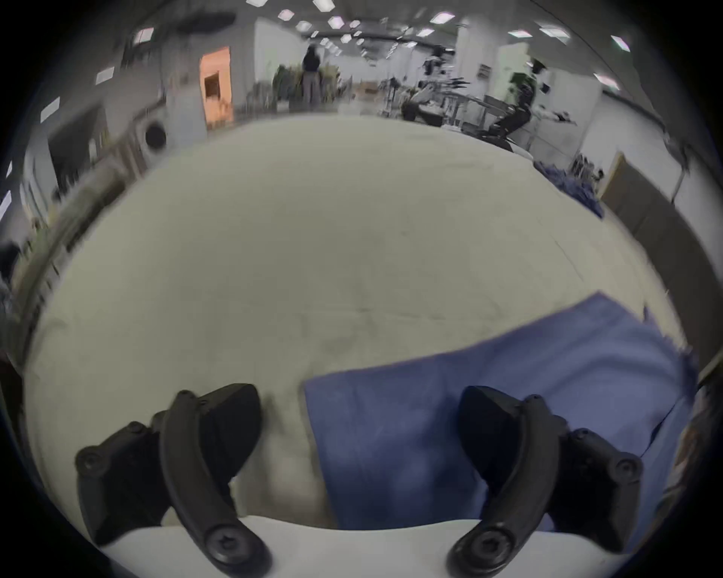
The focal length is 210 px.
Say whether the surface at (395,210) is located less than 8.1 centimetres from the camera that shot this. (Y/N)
N.
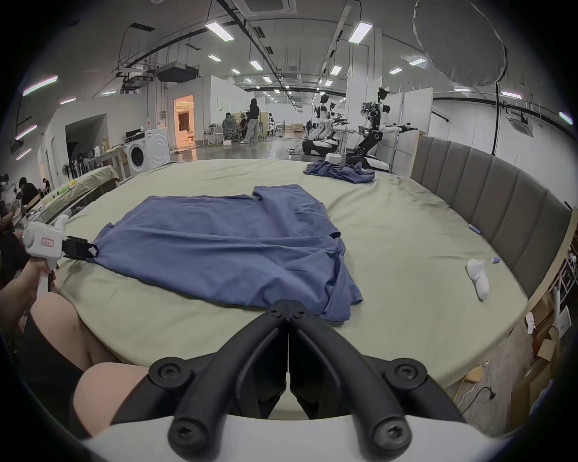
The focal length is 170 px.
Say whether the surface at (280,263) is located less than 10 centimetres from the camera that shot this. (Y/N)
N.
